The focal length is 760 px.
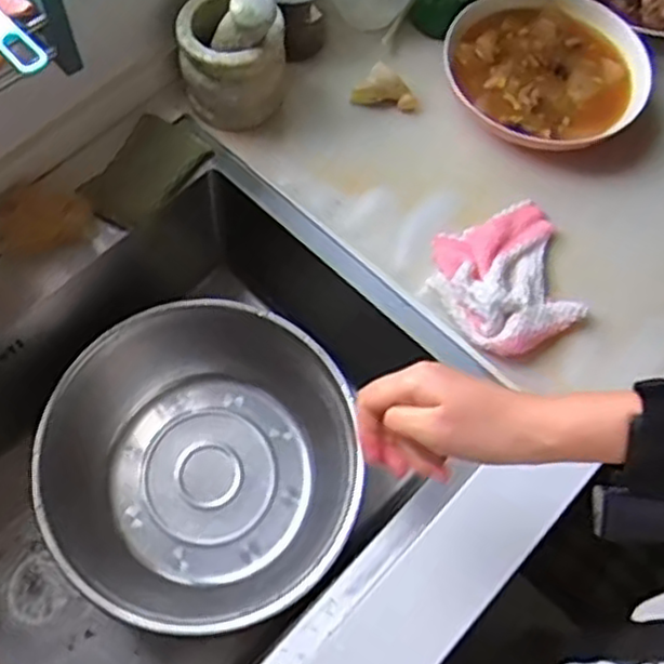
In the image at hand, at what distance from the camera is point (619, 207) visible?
0.81m

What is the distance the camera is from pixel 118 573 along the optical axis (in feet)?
2.47

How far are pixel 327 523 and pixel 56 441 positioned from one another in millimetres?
275

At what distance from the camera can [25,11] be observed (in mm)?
497

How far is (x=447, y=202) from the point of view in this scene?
0.77 metres

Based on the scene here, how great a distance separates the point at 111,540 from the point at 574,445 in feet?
1.64

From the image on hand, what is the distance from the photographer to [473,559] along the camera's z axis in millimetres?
609

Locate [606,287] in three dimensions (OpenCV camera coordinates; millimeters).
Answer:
(274, -47, 792)

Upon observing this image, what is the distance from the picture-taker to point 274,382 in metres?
0.84

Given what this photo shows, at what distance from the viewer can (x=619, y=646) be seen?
0.56 meters

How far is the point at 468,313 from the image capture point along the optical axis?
2.319 feet

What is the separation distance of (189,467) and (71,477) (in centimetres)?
14.4

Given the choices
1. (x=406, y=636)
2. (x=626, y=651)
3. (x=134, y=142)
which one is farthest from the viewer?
(x=134, y=142)

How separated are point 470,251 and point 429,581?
0.30 metres

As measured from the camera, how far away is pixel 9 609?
770 mm

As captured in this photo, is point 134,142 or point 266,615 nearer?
point 266,615

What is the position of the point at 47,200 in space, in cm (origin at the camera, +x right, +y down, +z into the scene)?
(-27.3, -12.5, 70.0)

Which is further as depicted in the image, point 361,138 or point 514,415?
point 361,138

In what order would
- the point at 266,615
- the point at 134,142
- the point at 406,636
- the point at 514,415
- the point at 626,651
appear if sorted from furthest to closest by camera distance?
the point at 134,142, the point at 266,615, the point at 406,636, the point at 626,651, the point at 514,415

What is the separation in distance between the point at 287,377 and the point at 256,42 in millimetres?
353

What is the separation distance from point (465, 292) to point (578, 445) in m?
0.27

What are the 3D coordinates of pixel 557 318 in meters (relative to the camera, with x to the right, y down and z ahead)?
(0.203, -0.014, 0.712)

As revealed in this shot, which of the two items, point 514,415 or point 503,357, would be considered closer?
point 514,415
